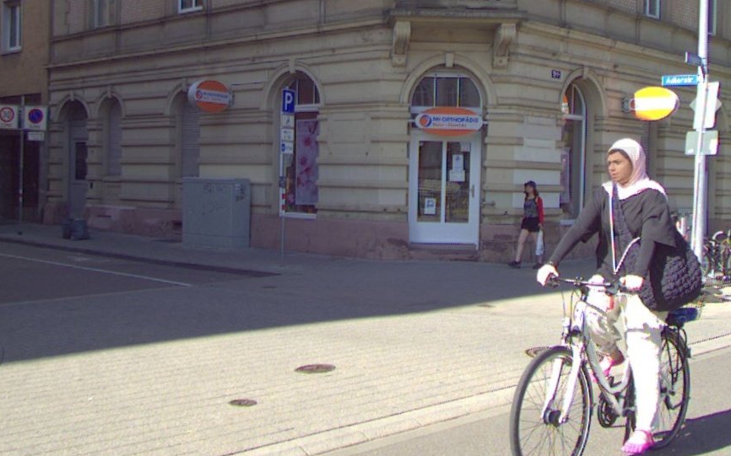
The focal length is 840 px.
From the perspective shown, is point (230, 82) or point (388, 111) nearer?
point (388, 111)

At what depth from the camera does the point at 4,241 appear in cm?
1970

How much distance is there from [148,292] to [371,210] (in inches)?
232

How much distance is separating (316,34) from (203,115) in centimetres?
378

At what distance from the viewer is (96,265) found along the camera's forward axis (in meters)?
14.9

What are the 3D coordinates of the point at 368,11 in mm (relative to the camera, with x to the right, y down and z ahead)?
(40, -4112, 16341)

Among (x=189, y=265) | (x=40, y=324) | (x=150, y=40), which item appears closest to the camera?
(x=40, y=324)

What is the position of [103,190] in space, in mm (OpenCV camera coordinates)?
(-7070, -966, 22051)

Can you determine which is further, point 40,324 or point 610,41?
point 610,41

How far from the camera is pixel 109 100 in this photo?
71.7ft

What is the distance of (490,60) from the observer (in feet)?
53.2

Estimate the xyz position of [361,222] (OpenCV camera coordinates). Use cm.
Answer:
(-11, -11, 1651)

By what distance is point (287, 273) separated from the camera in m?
14.1

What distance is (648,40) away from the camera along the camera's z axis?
19399mm

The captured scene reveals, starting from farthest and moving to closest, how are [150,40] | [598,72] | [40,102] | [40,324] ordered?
[40,102] > [150,40] > [598,72] > [40,324]

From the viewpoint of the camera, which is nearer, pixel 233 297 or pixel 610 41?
pixel 233 297

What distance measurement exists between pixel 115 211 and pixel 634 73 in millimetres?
13020

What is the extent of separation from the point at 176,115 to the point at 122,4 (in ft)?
11.6

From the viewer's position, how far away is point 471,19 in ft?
51.2

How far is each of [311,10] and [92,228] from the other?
880 centimetres

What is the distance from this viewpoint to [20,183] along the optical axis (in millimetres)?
25252

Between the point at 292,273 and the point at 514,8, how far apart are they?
20.1 feet

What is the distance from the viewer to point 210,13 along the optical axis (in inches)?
750
